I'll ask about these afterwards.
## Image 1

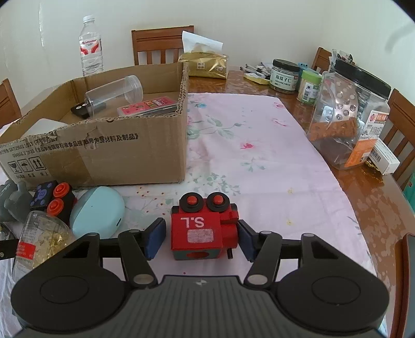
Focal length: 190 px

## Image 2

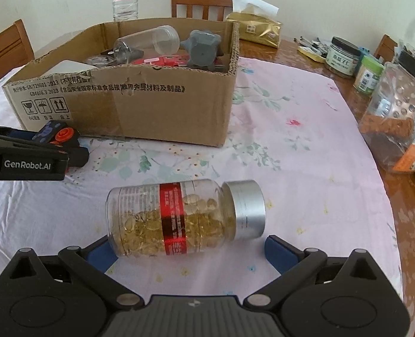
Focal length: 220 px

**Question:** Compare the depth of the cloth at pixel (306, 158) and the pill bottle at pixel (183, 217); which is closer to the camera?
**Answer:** The pill bottle

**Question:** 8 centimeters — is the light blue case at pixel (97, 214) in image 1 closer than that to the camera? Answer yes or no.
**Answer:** No

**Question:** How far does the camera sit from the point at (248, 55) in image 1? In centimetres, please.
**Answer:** 109.5 centimeters

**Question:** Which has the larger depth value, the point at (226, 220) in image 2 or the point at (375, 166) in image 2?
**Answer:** The point at (375, 166) in image 2

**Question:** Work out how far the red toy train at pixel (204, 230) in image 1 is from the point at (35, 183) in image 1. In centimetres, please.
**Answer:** 21.2 centimeters

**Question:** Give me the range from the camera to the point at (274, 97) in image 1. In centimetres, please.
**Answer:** 38.0 centimeters

